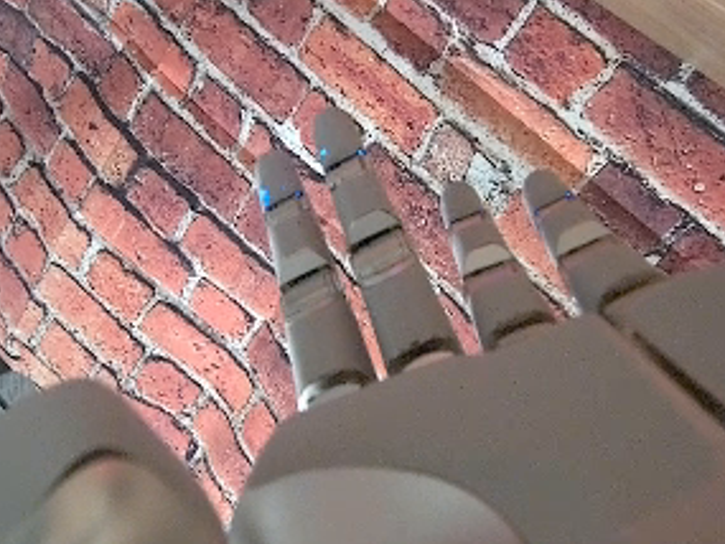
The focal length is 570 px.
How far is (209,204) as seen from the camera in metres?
0.71

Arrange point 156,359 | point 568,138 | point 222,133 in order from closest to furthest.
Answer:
point 568,138 → point 222,133 → point 156,359

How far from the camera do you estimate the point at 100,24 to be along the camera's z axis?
0.76 metres

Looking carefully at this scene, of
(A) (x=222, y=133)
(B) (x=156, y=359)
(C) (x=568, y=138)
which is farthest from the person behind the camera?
(B) (x=156, y=359)

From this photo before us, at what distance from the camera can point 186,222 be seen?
0.72 m

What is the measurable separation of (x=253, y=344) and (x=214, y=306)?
0.224 ft

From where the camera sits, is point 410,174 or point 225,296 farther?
point 225,296

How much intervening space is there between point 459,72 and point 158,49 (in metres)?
0.39

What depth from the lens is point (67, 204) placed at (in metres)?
0.78

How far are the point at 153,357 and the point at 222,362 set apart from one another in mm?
101

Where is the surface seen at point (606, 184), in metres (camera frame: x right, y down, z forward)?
(0.240, -0.081, 0.557)

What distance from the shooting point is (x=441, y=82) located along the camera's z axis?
1.941ft

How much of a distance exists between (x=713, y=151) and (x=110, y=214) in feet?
2.31

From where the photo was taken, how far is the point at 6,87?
2.743 feet

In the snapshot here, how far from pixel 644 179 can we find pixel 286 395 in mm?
468

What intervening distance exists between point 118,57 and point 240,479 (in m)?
0.55

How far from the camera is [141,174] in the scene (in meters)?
0.73

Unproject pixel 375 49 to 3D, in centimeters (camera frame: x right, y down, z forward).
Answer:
(1.4, -22.8, 61.1)

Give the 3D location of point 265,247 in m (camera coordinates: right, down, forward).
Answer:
(-0.121, -0.030, 0.704)

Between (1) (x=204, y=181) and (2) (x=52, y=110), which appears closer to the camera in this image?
(1) (x=204, y=181)

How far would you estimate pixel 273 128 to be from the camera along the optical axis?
0.67 meters

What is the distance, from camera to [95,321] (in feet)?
2.62
